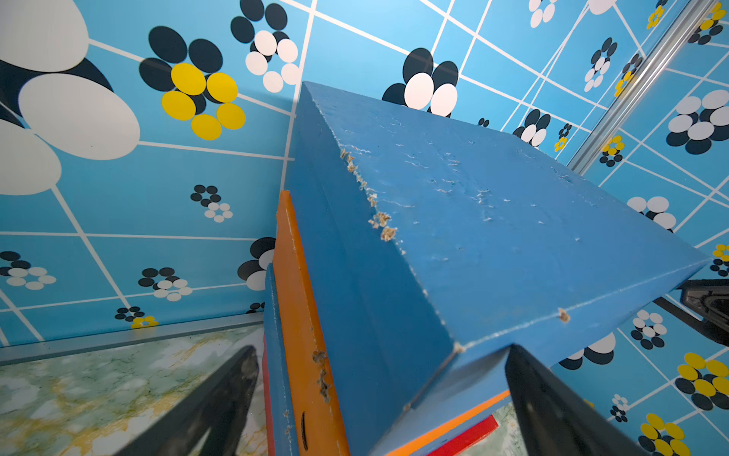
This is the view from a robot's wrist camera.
Where's the top blue box at (459, 238) relative to you, gripper frame, all three ways?
Answer: Move the gripper 4.1 cm right, 2.1 cm up and 4.5 cm forward.
